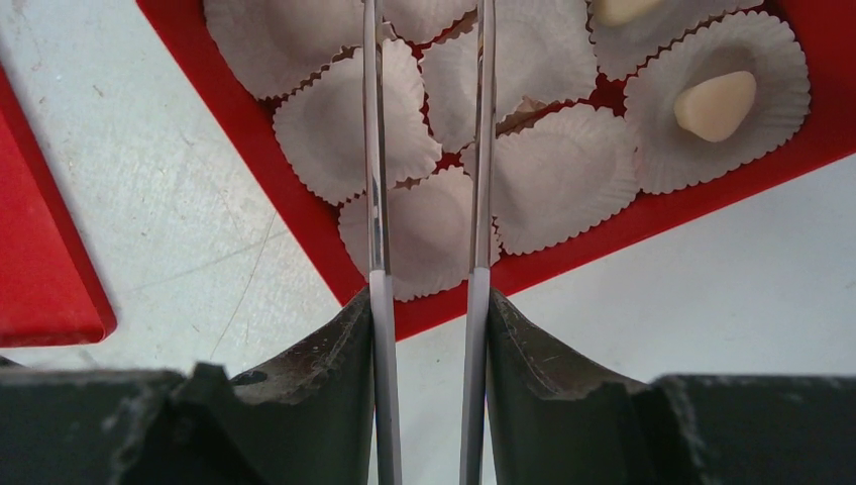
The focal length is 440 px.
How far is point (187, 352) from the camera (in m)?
0.32
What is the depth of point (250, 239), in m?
0.28
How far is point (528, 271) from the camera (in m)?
0.22
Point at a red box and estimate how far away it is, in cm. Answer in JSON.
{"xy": [524, 270], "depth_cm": 22.7}
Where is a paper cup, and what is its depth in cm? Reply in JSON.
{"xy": [747, 42], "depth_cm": 20.1}
